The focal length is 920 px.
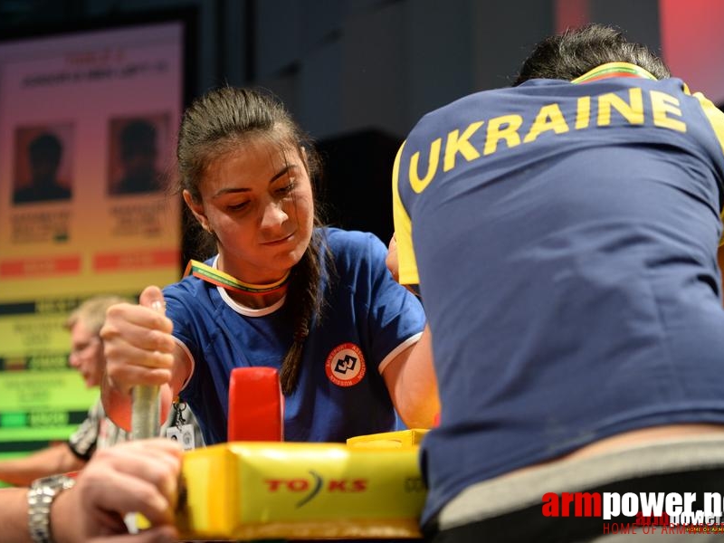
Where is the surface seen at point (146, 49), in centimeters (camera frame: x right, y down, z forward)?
(-101, -104, 427)

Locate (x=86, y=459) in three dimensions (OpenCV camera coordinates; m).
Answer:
(-1.10, 0.75, 3.66)

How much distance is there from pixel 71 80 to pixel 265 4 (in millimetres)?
1012

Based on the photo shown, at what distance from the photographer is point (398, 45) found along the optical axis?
3902 millimetres

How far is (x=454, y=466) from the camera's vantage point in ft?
2.93

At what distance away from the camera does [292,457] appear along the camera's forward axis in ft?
2.90

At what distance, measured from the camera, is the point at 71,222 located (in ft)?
13.9

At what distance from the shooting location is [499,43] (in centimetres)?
334

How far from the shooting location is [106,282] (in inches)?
163

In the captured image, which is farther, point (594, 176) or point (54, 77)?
point (54, 77)

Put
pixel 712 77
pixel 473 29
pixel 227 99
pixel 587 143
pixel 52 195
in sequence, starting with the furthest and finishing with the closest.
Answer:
pixel 52 195
pixel 473 29
pixel 712 77
pixel 227 99
pixel 587 143

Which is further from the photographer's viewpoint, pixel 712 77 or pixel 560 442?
pixel 712 77

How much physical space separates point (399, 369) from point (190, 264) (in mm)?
450

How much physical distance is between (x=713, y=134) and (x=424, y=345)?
547 mm

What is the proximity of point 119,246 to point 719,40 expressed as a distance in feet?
8.88

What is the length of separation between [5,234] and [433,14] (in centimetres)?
221

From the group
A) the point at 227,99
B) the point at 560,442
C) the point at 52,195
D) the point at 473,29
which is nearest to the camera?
the point at 560,442

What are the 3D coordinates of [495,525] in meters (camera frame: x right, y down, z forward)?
(0.13, 0.24, 0.86)

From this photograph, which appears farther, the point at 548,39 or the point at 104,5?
the point at 104,5

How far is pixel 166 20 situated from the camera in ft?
13.9

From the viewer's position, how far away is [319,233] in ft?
6.05

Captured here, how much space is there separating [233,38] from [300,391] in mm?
3278

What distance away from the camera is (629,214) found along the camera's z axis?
0.96 metres
